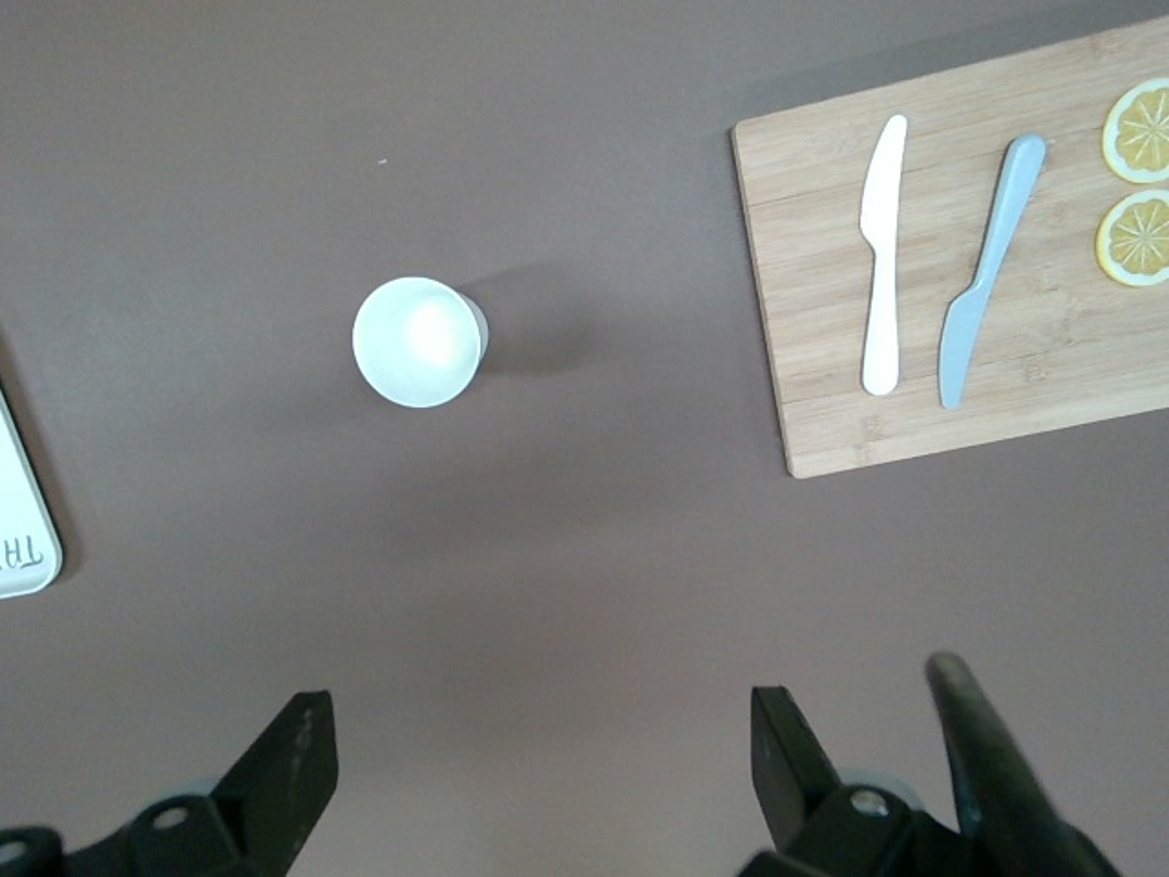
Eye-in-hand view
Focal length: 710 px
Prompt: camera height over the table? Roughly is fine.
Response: Approx. 0.49 m.

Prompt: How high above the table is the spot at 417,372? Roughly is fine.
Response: Approx. 0.05 m.

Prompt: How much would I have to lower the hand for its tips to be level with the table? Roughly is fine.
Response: Approx. 0.34 m.

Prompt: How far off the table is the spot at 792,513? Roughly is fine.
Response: Approx. 0.00 m.

